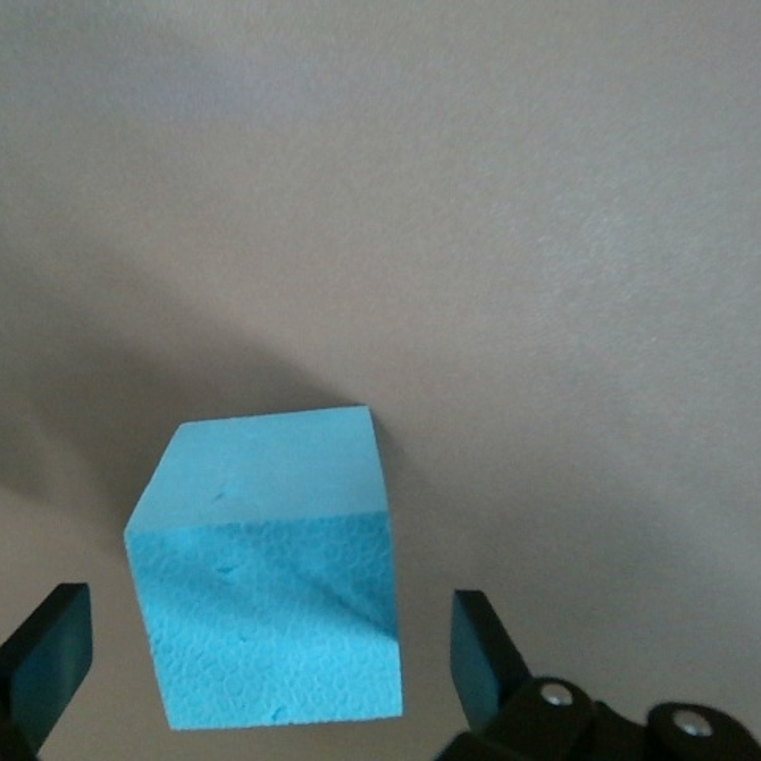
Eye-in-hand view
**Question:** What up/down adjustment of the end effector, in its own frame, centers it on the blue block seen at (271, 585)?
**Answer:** Up: 0.020 m.

